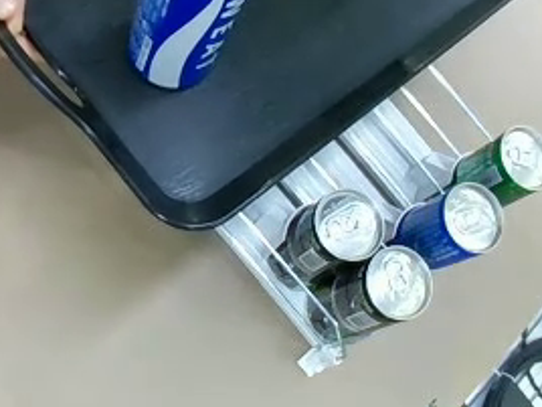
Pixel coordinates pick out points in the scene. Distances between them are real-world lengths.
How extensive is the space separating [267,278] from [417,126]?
221 mm

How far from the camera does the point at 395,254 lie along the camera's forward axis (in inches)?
19.96

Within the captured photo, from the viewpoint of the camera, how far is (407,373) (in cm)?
62.3

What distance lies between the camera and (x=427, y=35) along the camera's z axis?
58.4cm

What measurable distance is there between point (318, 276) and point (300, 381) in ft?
0.36

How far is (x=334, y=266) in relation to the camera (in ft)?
1.66

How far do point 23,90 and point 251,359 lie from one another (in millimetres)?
293

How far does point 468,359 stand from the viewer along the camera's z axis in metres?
0.65

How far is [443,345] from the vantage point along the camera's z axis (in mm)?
642

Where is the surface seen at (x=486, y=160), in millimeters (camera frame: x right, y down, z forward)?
(170, -34, 562)

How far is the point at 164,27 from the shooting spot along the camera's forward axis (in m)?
0.43

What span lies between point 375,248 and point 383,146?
191 mm

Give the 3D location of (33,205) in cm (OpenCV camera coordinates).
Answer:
(-18.8, 0.1, 56.0)

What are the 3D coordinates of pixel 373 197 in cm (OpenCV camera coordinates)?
(9.2, -0.6, 65.2)

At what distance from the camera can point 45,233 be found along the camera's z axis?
0.56 m

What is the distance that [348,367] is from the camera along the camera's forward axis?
60.8cm

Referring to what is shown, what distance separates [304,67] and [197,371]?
24.8 cm
